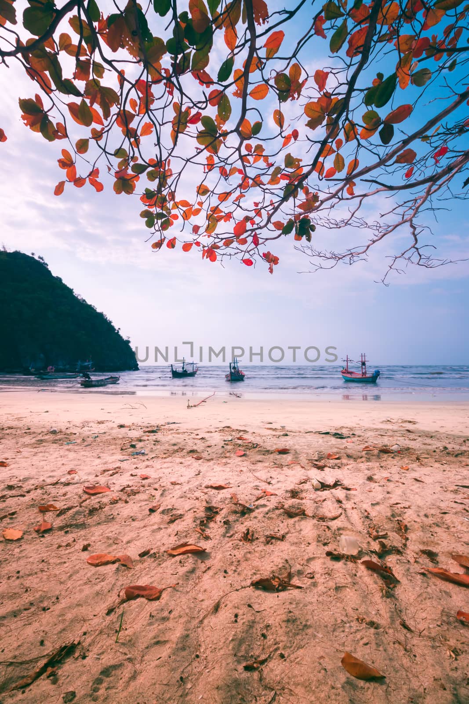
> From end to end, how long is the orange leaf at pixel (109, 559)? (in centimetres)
About 17.4 centimetres.
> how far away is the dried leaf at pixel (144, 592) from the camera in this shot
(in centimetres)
About 116.2 centimetres.
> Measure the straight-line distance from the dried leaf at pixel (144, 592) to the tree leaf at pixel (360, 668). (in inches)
About 26.8 inches.
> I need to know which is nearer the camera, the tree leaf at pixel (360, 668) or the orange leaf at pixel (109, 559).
The tree leaf.
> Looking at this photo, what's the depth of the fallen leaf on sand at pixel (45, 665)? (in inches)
About 35.5 inches.
